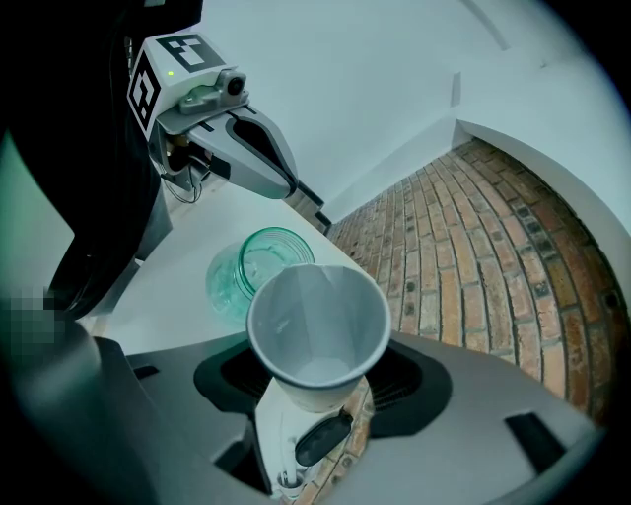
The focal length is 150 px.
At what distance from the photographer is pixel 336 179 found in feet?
4.211

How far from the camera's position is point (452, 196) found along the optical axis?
18.97 inches

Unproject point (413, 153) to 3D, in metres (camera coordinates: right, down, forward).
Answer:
(0.641, -0.690, 0.794)

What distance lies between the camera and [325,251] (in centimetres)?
46.6

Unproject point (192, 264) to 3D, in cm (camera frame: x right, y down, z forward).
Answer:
(-25.7, 2.0, 25.0)

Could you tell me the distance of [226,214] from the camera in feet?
1.050

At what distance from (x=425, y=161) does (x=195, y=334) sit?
1.342 metres

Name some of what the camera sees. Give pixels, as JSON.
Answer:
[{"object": "grey cup", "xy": [317, 325]}]

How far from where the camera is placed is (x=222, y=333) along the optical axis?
0.244 metres

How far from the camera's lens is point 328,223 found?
5.280 feet

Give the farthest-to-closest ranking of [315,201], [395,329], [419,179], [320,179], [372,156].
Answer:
[315,201]
[320,179]
[372,156]
[419,179]
[395,329]

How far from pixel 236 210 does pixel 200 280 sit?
0.613ft

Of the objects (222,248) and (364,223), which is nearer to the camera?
(222,248)

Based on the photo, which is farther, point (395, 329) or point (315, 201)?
point (315, 201)

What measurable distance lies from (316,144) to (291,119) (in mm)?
314

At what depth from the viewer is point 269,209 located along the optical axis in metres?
0.393

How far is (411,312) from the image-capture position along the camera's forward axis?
1.243 feet

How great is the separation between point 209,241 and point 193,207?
96 mm
